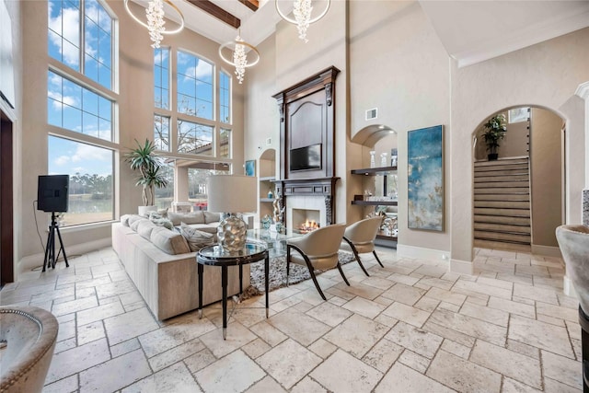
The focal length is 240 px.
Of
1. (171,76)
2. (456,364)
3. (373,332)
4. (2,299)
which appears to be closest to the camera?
(456,364)

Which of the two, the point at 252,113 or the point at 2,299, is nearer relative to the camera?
the point at 2,299

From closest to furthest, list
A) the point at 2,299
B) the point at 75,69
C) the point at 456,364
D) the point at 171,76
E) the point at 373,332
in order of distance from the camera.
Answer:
1. the point at 456,364
2. the point at 373,332
3. the point at 2,299
4. the point at 75,69
5. the point at 171,76

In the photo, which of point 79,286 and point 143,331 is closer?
point 143,331

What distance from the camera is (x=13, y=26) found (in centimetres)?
339

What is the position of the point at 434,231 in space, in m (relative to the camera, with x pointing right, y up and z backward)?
(2.45, -0.61, -4.23)

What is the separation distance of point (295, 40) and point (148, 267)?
6.67 m

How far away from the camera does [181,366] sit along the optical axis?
1668 mm

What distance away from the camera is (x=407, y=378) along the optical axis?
1.57 m

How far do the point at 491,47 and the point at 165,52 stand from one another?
26.6ft

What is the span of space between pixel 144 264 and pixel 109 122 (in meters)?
5.08

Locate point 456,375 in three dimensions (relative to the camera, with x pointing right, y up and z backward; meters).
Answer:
(1.07, -1.18, -1.60)

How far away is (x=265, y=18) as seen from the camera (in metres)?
7.32

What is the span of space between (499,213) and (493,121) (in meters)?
2.47

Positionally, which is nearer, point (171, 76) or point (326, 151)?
point (326, 151)

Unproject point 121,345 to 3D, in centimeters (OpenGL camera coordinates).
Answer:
(-136, -117, -191)

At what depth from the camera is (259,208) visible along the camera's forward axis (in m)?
8.18

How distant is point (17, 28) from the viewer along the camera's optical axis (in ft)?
12.0

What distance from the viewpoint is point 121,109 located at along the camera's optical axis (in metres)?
6.09

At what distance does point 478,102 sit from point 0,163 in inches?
258

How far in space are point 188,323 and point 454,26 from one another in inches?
179

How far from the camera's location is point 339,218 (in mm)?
5547

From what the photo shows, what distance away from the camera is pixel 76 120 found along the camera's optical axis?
4.99m
